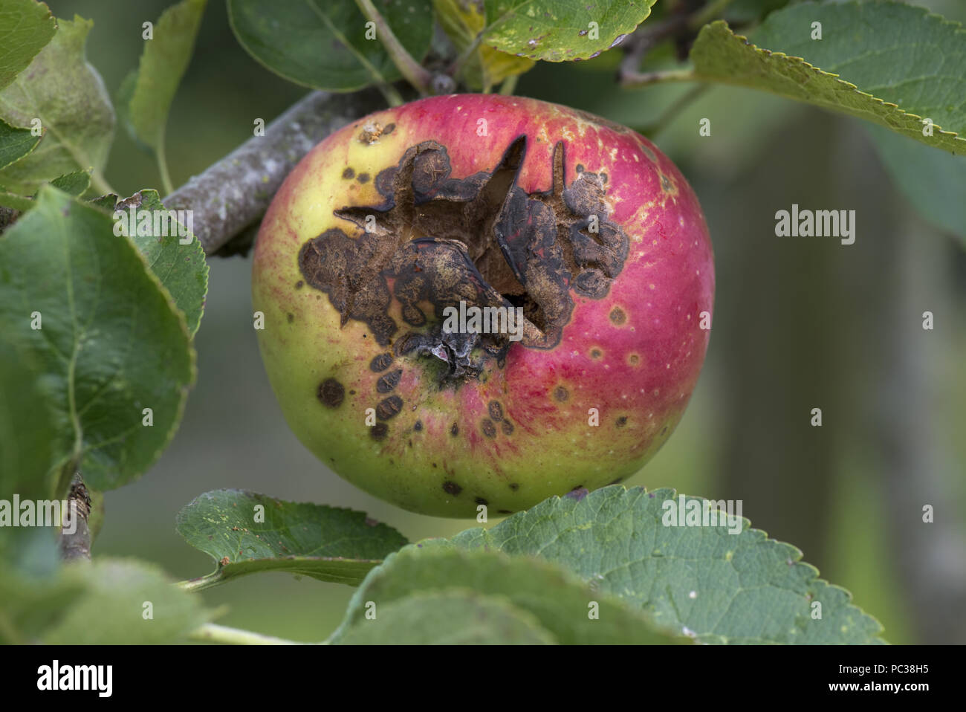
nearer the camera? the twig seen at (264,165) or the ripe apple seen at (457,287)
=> The ripe apple
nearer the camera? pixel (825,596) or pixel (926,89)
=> Pixel (825,596)
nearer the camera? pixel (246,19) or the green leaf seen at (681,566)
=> The green leaf seen at (681,566)
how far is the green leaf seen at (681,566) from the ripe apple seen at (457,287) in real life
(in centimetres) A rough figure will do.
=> 6cm
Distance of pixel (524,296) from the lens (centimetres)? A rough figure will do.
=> 21cm
